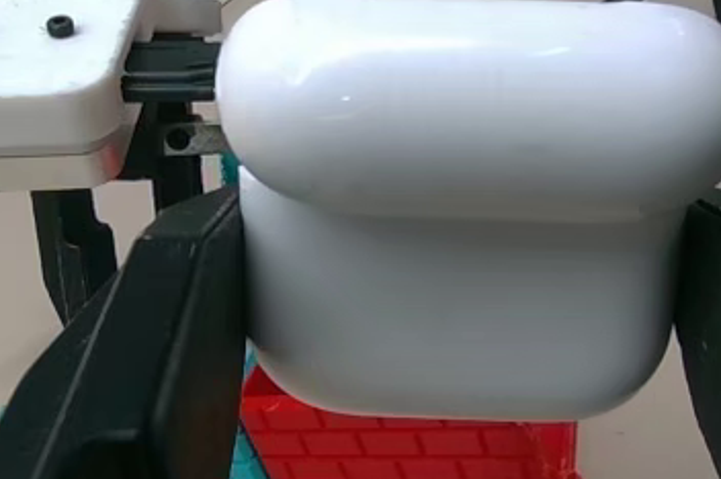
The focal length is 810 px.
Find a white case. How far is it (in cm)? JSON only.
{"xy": [482, 144], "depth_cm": 7.2}
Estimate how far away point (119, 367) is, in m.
0.06
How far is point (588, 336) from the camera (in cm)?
8.5
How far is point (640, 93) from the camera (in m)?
0.07
